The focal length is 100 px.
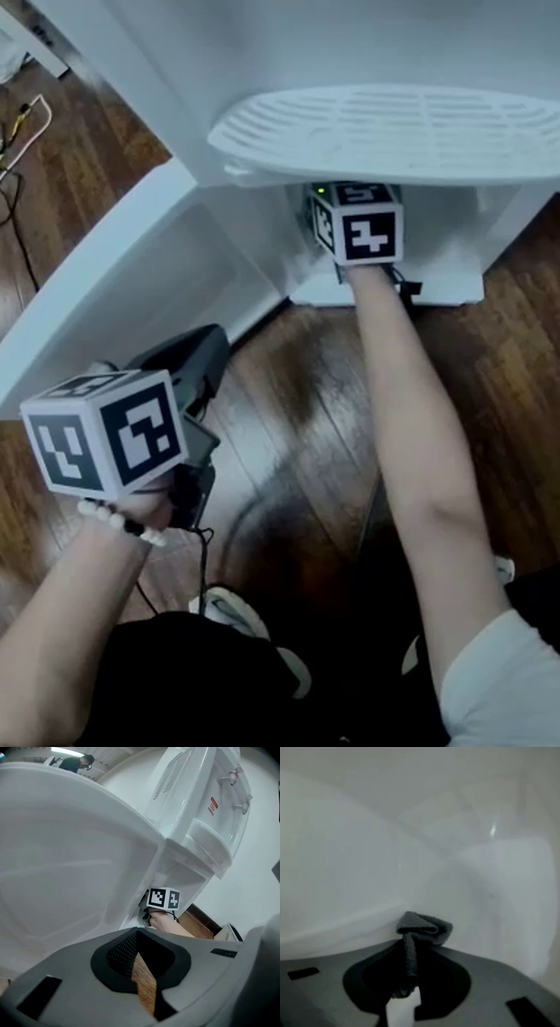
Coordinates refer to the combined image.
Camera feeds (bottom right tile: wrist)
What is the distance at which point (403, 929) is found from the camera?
10.7cm

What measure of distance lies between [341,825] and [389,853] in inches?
3.57

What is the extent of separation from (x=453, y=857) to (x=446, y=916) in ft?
0.198

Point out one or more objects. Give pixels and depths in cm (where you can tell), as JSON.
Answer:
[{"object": "cabinet", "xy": [316, 872]}, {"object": "dark cloth", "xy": [426, 927], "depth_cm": 10.8}]

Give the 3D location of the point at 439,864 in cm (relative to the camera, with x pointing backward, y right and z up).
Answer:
(-10.4, 2.0, 2.4)

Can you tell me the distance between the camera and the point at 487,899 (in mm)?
91

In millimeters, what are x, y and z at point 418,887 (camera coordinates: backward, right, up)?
(-110, -2, 0)

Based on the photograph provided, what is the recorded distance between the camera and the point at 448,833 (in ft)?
0.331

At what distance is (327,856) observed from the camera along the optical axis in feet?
0.339

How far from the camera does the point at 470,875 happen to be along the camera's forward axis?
0.096 metres

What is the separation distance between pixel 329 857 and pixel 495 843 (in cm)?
19.8

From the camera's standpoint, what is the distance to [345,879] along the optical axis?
11.1 cm

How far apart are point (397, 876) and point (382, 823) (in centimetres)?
7.4

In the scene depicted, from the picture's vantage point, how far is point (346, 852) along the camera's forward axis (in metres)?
0.112

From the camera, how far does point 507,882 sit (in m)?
0.085
